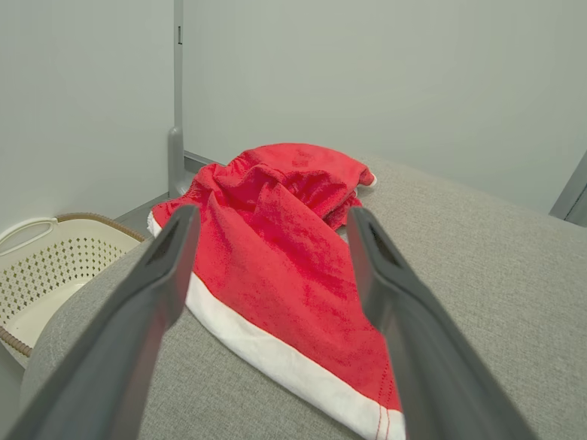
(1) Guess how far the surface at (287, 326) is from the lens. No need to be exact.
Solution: 10 in
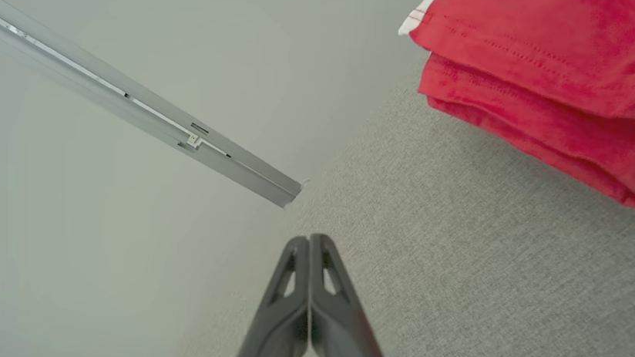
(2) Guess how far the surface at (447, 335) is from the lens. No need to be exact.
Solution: 8 in
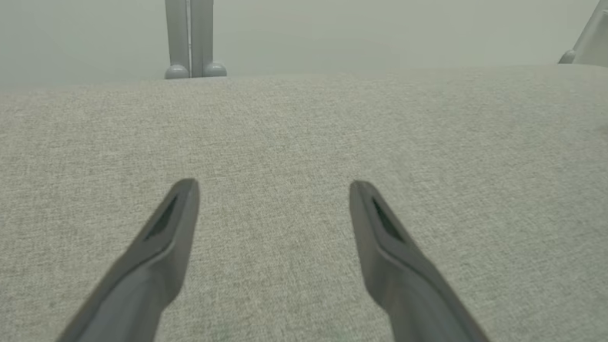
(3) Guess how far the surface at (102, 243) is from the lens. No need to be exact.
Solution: 7 in
